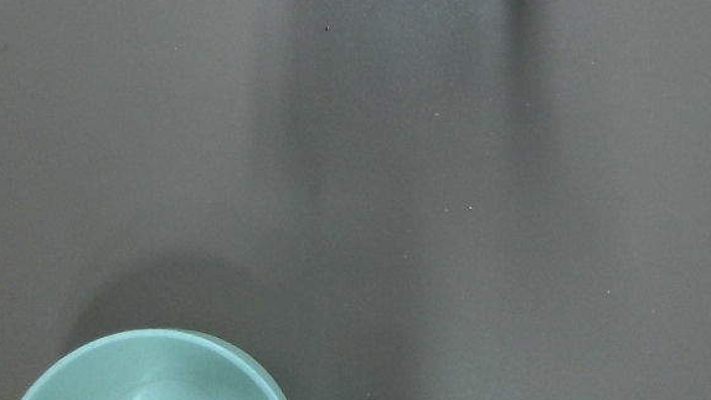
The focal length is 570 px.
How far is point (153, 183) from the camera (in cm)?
31.1
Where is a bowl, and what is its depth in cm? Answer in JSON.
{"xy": [171, 374], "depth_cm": 28.6}
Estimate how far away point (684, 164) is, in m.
0.31
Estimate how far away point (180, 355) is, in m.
0.27
